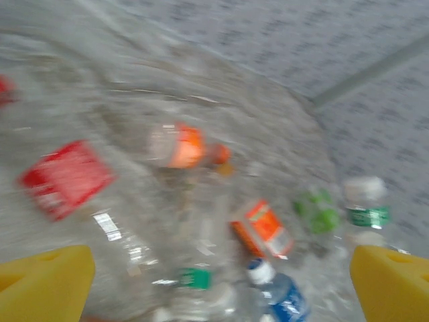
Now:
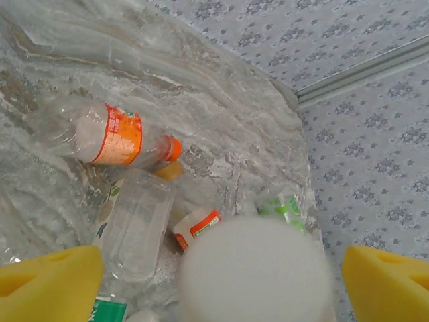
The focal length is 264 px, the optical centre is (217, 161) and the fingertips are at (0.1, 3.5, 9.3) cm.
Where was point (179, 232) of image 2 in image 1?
[238, 219]
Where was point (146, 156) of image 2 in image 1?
[205, 160]
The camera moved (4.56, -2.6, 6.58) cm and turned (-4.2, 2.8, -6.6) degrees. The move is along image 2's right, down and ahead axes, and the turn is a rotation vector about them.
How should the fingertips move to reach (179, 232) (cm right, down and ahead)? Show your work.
Match in image 1: (238, 219)
Lens distortion: small
With the camera's turn undone = (238, 219) rotated by (4.2, -2.8, 6.6) degrees = (219, 200)
Parallax in x = 219 - 179 = 40 px
Pixels from centre = 219 - 217 = 2 px
Depth = (focal length * move right - pixels from centre * move ahead) / parallax = (264 * 4.56 - 2 * 6.58) / 40 = (1203.84 - 13.16) / 40 = 1190.68 / 40 = 29.8 cm
Right of the camera = (x - centre x) * depth / focal length = (179 - 217) * 29.8 / 264 = -4.3 cm
Down from the camera = (y - centre y) * depth / focal length = (232 - 161) * 29.8 / 264 = 8.0 cm
From the fingertips = (right, down, depth) - fingertips = (-4.3, 8.0, 29.8) - (0.1, 3.5, 9.3) = (-4.4, 4.5, 20.5) cm
Between the fingers? no
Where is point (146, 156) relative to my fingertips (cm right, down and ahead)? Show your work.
Match in image 1: (205, 160)
Lens distortion: small
With the camera's turn undone = (205, 160) rotated by (4.2, -2.8, 6.6) degrees = (193, 138)
Parallax in x = 193 - 146 = 47 px
Pixels from centre = 193 - 217 = -24 px
Depth = (focal length * move right - pixels from centre * move ahead) / parallax = (264 * 4.56 - (-24) * 6.58) / 47 = (1203.84 - (-157.92)) / 47 = 1361.76 / 47 = 29.0 cm
Right of the camera = (x - centre x) * depth / focal length = (146 - 217) * 29.0 / 264 = -7.8 cm
Down from the camera = (y - centre y) * depth / focal length = (156 - 161) * 29.0 / 264 = -0.5 cm
From the fingertips = (right, down, depth) - fingertips = (-7.8, -0.5, 29.0) - (0.1, 3.5, 9.3) = (-7.9, -4.0, 19.7) cm
Between the fingers? no
